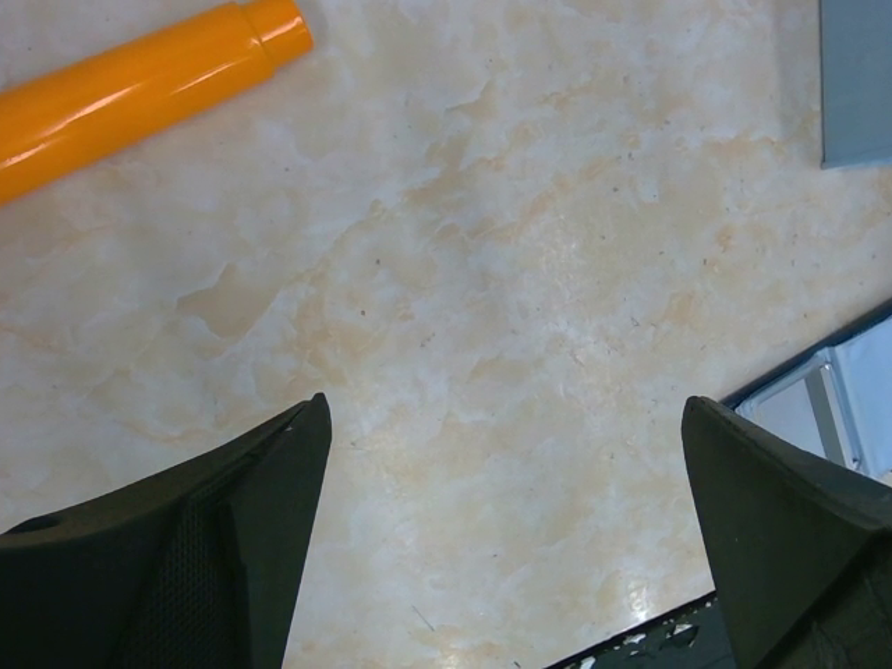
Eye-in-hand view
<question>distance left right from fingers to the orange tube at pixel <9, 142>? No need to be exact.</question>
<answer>left 18 centimeters</answer>
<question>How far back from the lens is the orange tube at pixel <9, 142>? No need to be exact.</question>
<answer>21 centimeters</answer>
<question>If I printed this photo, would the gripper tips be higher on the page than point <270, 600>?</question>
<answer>yes</answer>
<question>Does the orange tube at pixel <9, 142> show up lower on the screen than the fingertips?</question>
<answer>no</answer>
